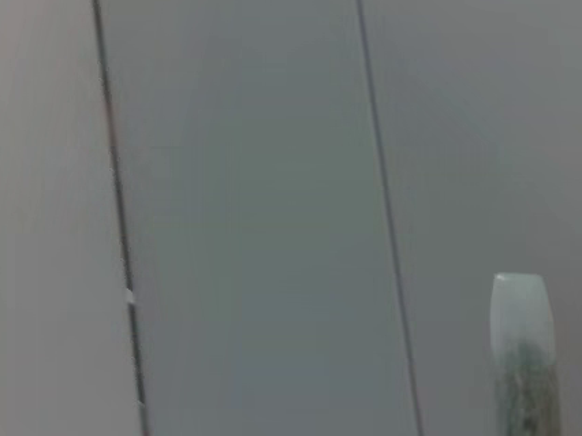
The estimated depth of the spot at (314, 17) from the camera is 0.591 m.
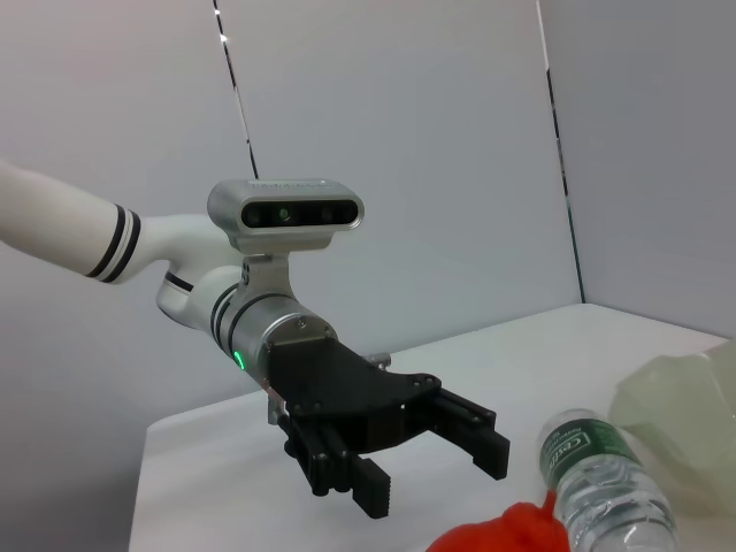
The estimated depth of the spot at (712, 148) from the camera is 0.700 m.
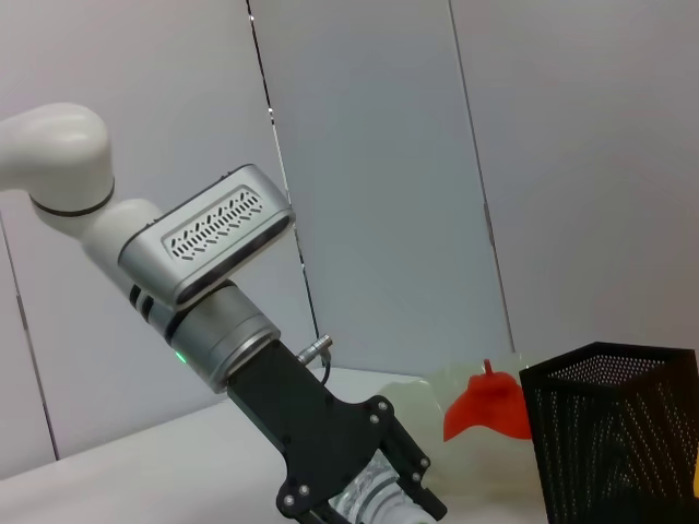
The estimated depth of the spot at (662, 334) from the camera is 0.616 m.
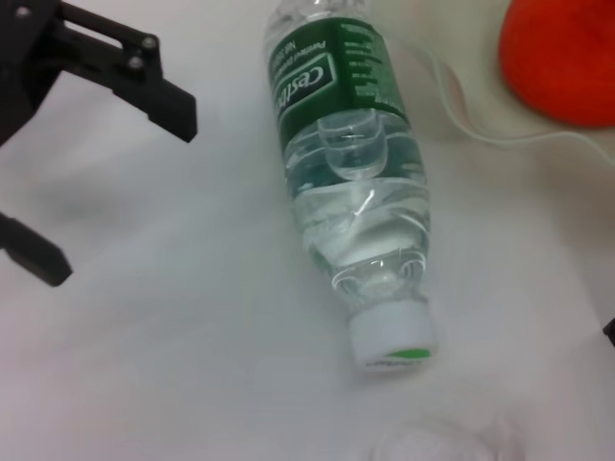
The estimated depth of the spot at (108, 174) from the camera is 0.312 m.
